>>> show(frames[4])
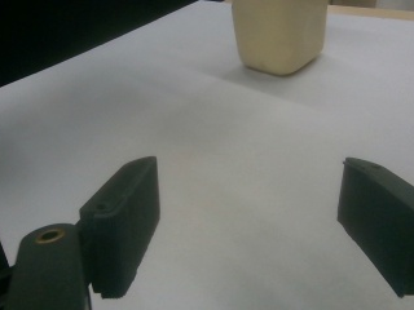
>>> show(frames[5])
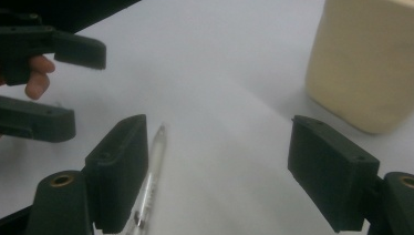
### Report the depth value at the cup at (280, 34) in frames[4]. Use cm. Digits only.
27.8

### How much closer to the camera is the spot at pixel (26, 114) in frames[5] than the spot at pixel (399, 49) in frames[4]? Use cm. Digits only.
18.2

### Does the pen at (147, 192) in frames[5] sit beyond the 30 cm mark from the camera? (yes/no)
no

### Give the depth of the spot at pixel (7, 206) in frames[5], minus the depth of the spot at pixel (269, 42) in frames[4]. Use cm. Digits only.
-8.5

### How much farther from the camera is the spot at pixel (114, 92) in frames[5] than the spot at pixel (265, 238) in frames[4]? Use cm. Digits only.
9.7

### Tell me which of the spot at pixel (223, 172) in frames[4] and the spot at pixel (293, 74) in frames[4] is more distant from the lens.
spot at pixel (293, 74) in frames[4]

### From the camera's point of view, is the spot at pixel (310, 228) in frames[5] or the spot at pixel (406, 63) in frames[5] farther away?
spot at pixel (310, 228) in frames[5]

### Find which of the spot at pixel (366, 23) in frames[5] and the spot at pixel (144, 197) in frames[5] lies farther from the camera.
spot at pixel (144, 197) in frames[5]

